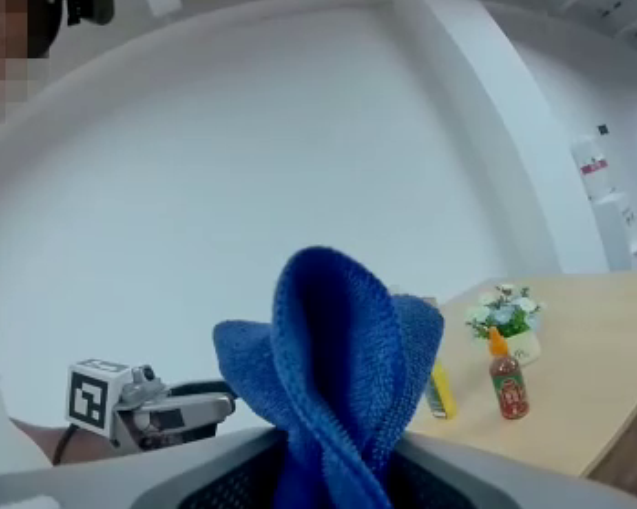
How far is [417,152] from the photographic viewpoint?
4.414 ft

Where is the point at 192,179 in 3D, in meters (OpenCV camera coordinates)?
(-0.537, -0.329, 1.130)

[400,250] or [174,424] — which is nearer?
[174,424]

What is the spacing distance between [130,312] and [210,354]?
38.3cm

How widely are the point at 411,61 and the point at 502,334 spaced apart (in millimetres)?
1635

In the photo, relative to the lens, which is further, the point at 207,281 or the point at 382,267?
the point at 382,267

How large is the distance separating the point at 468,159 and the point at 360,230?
79.9 cm

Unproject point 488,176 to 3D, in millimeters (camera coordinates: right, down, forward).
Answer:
(961, -474, 1416)

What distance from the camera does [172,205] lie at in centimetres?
110.0

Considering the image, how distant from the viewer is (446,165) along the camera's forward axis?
4.489 ft

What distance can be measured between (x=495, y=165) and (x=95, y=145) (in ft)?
6.62

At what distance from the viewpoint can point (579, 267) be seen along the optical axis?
3.778ft

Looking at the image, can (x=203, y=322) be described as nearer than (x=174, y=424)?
No

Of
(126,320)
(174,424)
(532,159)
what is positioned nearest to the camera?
(174,424)

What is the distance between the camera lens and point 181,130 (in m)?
1.16

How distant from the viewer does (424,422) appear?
1.580 feet

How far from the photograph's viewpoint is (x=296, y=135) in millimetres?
1242

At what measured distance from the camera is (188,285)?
41.74 inches

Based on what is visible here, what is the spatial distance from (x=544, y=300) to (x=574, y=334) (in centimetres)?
29.8

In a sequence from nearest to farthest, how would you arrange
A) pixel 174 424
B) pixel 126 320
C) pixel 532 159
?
pixel 174 424 → pixel 126 320 → pixel 532 159

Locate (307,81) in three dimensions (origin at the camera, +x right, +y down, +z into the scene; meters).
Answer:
(-0.060, -0.878, 1.303)

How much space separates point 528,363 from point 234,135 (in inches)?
52.96

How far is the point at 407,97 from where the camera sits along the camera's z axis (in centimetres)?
139.7
